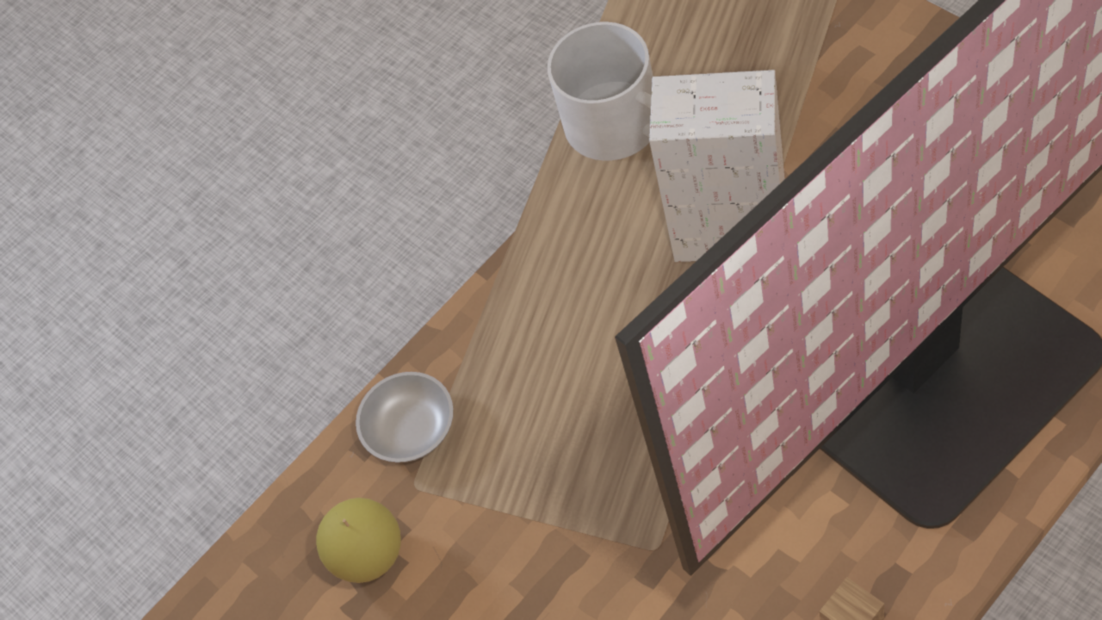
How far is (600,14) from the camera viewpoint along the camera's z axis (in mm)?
2319

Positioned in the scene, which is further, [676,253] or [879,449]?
[676,253]

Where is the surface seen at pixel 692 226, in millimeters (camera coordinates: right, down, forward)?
(118, -69, 1316)

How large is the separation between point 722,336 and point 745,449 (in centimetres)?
15.7

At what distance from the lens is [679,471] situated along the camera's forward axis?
3.214 ft

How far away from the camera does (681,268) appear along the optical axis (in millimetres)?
1362

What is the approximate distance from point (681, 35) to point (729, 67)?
0.062 m

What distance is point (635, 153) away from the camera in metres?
1.431

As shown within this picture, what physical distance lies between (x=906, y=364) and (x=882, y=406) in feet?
0.153

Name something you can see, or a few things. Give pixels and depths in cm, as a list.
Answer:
- box (714,152): 122.2 cm
- bowl (405,417): 133.2 cm

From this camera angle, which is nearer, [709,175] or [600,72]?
[709,175]

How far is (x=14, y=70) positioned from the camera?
2.474m

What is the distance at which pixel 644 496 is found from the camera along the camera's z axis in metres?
1.262

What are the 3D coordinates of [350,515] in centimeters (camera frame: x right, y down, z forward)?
(-15.6, 16.0, 123.3)

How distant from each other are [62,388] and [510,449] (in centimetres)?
106.1

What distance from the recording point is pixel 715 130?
120.8cm

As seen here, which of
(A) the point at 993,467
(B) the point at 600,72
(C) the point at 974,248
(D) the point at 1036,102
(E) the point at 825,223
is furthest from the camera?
(B) the point at 600,72

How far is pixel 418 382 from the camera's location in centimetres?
133.5
